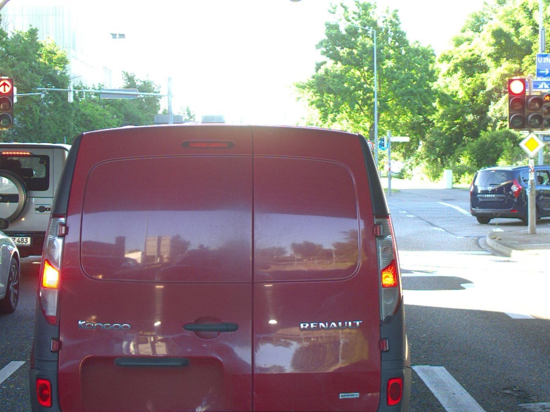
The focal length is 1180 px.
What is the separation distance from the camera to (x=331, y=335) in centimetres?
510

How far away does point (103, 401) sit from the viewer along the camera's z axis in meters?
5.09

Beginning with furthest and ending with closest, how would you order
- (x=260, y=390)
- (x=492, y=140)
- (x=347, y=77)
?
(x=492, y=140) → (x=347, y=77) → (x=260, y=390)

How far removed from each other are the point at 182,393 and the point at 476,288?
11393mm

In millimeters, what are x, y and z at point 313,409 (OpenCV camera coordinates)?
(165, 870, 5068)

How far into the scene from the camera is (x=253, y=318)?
5.07m

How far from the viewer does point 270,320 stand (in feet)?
16.7

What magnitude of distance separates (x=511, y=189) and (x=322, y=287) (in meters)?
27.5

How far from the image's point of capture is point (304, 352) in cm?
508

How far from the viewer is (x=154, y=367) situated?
5.05 meters

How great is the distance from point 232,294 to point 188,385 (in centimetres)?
43

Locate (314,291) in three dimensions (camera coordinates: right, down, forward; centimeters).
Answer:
(17, 37, 512)

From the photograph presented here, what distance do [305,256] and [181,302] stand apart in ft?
1.86

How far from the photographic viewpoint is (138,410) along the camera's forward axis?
508 centimetres

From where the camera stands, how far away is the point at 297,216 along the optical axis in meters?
5.12

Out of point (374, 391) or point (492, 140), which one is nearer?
point (374, 391)

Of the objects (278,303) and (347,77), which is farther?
(347,77)

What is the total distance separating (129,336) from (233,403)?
0.53 m

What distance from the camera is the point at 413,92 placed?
69736 mm

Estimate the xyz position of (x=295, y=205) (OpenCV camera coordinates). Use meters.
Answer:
(0.09, 0.00, 5.13)

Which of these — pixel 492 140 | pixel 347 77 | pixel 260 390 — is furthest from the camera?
pixel 492 140

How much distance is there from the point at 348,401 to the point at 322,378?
0.50 ft
